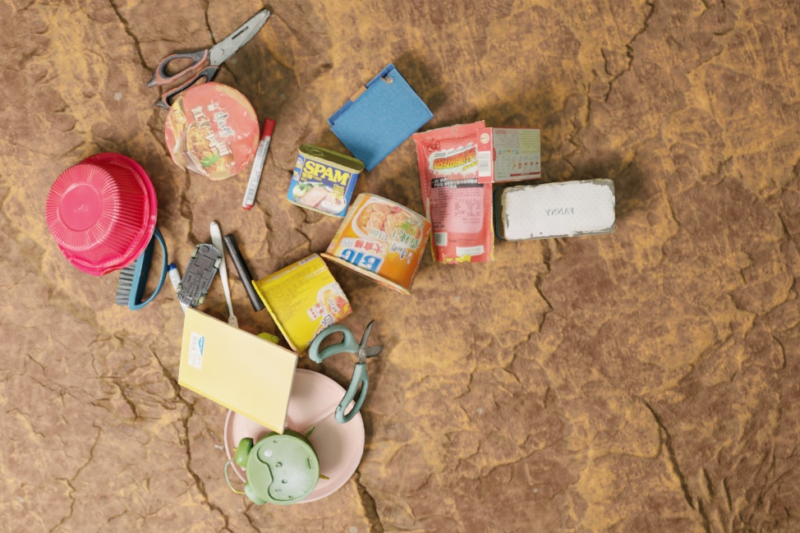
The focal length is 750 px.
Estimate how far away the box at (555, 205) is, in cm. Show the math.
Edges: (495, 213), (615, 204)
Actual size across the view ≈ 18.4 cm
Size in pixels = sqrt((615 - 495)^2 + (213 - 204)^2) = 120 px
Depth = focal length * actual size / size in pixels = 750 * 18.4 / 120 = 115.0 cm
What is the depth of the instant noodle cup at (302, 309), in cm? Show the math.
Edges: (262, 278), (305, 349)
Actual size across the view ≈ 12.8 cm
Size in pixels = sqrt((305 - 262)^2 + (349 - 278)^2) = 83 px
Depth = focal length * actual size / size in pixels = 750 * 12.8 / 83 = 115.7 cm
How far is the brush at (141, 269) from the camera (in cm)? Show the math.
Edges: (165, 242), (116, 304)
Actual size across the view ≈ 12.4 cm
Size in pixels = sqrt((165 - 116)^2 + (304 - 242)^2) = 79 px
Depth = focal length * actual size / size in pixels = 750 * 12.4 / 79 = 117.7 cm
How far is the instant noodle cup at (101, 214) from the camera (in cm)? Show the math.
Edges: (101, 153), (101, 276)
Actual size across the view ≈ 18.8 cm
Size in pixels = 276 - 153 = 123 px
Depth = focal length * actual size / size in pixels = 750 * 18.8 / 123 = 114.6 cm
